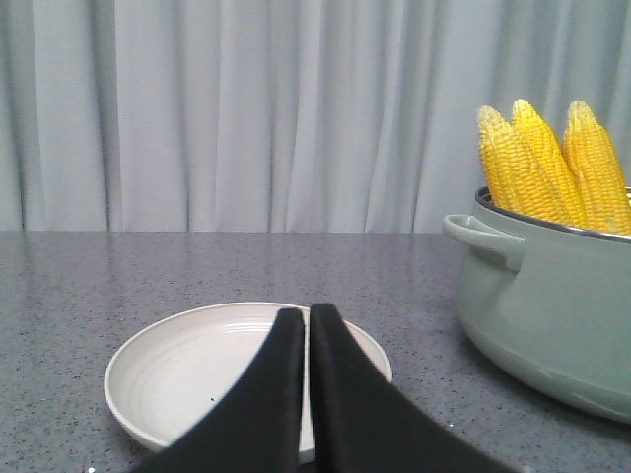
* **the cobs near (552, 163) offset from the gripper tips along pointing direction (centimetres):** 33
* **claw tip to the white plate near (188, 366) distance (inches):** 11
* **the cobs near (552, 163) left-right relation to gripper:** right
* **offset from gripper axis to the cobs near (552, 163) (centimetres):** 23 to the right, 5 down
